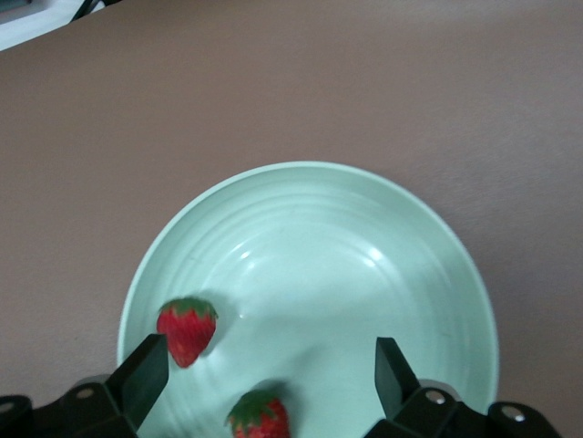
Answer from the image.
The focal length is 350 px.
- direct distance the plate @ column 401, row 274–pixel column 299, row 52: 6.4 in
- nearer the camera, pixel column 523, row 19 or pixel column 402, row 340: pixel column 402, row 340
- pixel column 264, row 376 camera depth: 8.0 in
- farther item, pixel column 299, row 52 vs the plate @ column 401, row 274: pixel column 299, row 52
